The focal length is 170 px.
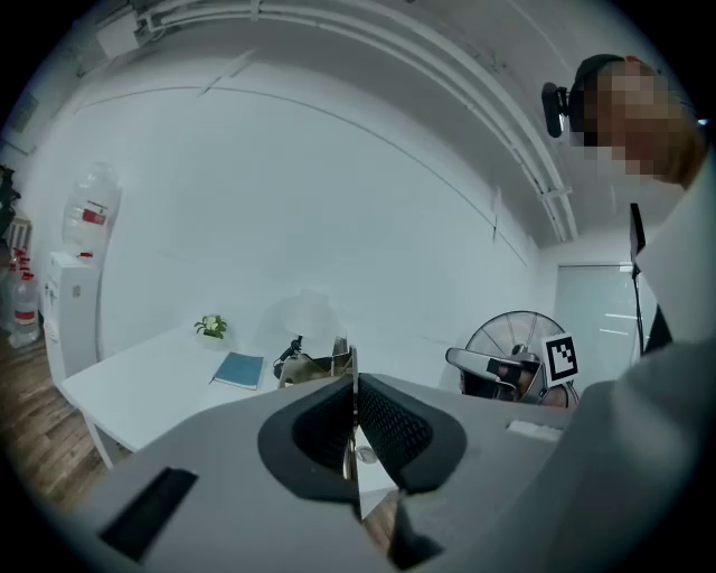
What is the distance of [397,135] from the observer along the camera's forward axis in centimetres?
98.5

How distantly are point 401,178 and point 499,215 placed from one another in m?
1.273

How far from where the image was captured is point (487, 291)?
1290mm

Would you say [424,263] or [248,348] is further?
[424,263]

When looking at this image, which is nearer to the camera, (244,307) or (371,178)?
(244,307)

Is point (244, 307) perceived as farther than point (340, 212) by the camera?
No

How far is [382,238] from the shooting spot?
0.932 m

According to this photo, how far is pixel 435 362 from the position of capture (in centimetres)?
108.7

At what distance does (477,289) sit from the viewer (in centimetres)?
123.4

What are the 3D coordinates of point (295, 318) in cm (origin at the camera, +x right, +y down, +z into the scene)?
(-24.5, 12.4, 62.1)

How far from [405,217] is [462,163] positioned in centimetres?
102.4

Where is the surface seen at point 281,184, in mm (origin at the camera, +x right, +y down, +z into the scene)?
(-401, -525, 746)

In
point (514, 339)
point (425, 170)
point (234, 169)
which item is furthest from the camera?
point (425, 170)

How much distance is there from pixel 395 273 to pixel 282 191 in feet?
2.473

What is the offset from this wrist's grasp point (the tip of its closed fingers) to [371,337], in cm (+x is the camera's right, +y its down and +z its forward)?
(6.0, 23.1, 80.0)

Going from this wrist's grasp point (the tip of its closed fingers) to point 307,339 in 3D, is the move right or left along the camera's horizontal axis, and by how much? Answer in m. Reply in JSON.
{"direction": "left", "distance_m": 0.267}

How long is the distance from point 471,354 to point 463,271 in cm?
116.9

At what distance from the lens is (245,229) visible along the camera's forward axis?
696 millimetres

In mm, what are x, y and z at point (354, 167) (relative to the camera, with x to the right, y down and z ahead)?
(-33, -701, 876)

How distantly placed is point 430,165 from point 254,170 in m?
1.195

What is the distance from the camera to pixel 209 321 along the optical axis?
22.08 inches

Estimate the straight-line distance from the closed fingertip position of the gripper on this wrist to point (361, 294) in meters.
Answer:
0.782

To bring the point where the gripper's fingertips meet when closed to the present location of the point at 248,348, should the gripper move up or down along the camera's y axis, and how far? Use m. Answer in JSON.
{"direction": "down", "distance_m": 0.244}

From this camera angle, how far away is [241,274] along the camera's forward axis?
69.3cm

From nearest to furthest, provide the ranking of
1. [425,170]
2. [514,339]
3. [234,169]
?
[234,169] < [514,339] < [425,170]

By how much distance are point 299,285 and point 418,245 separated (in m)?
0.751

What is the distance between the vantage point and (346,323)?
861 millimetres
